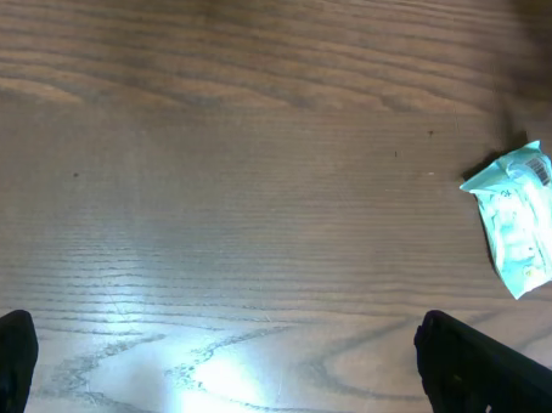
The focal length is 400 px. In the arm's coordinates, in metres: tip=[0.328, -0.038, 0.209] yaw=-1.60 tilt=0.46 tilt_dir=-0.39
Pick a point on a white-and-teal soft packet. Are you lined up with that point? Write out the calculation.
White-and-teal soft packet: pixel (513, 187)
Spot straight below the gripper: (174, 230)
Offset right in the image ≈ 0.281 m
Offset up in the image ≈ 0.036 m
Image right, in the arm's axes = (cos(yaw), sin(yaw)) = (cos(-1.60), sin(-1.60)) = (-0.029, -1.000)
Image up, in the arm's axes = (-sin(yaw), cos(yaw)) = (1.000, -0.029)
Move = offset right * image right + offset up * image up = 0.281 * (-0.029, -1.000) + 0.036 * (1.000, -0.029) = (0.028, -0.282) m
Goal = tip + move = (0.328, -0.038) + (0.028, -0.282) = (0.356, -0.320) m
Length of the move = sqrt(0.028^2 + (-0.282)^2) = 0.283 m
Lined up (within 0.02 m)? 0.283 >= 0.02, so no
